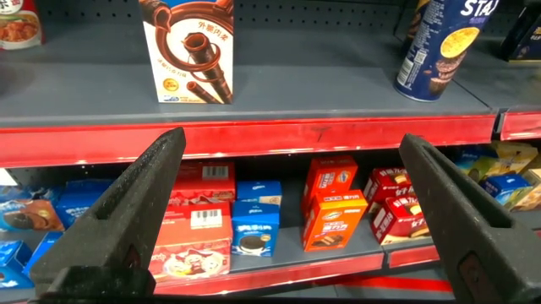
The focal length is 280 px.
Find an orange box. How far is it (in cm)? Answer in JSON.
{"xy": [336, 210], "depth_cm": 56.4}
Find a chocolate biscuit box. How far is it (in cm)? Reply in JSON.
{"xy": [188, 25], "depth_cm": 26.3}
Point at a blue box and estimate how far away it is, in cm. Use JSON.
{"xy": [256, 215], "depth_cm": 55.8}
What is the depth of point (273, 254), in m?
0.64
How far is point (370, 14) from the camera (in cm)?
54.4
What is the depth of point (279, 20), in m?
0.52
